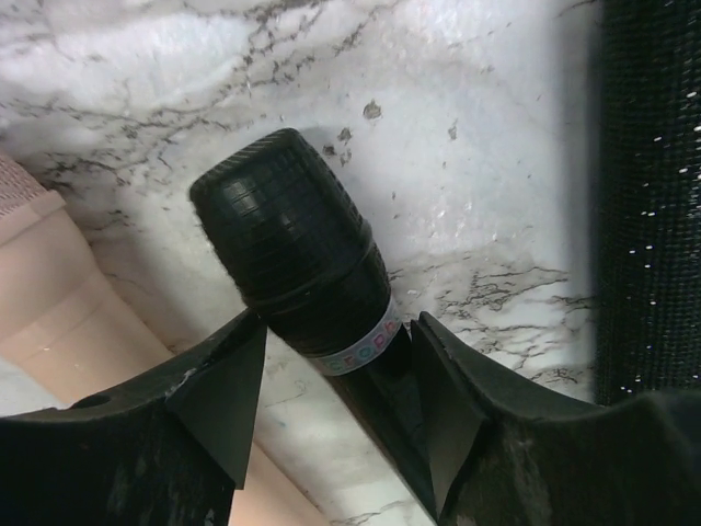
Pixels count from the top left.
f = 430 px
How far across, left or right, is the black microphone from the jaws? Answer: 0.4 inches left.
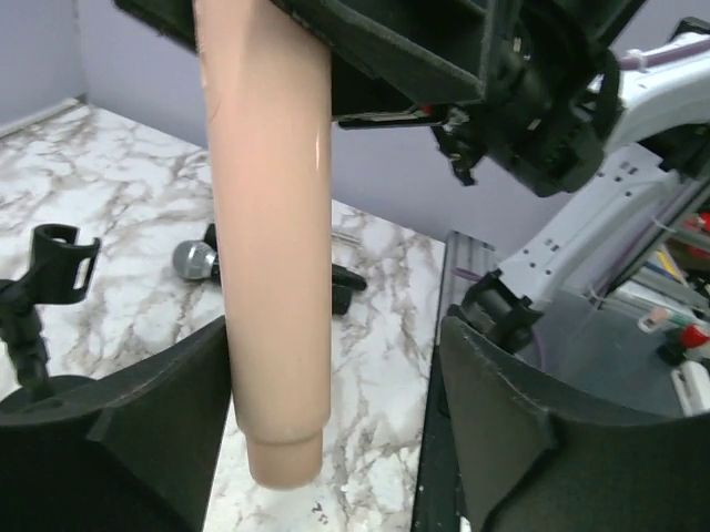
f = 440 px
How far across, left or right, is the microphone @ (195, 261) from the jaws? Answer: 7.6 inches left.
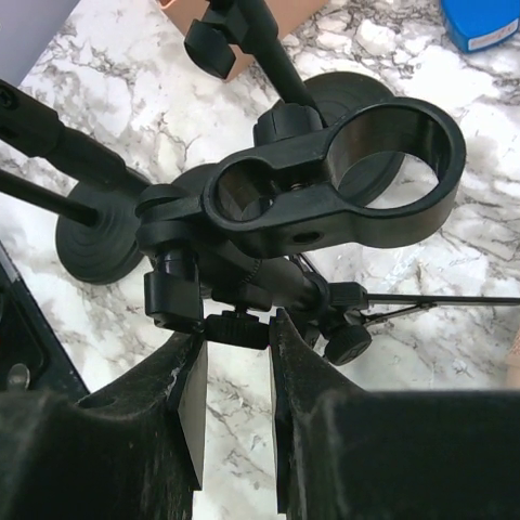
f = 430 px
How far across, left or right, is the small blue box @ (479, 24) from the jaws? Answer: 5.8 inches right.
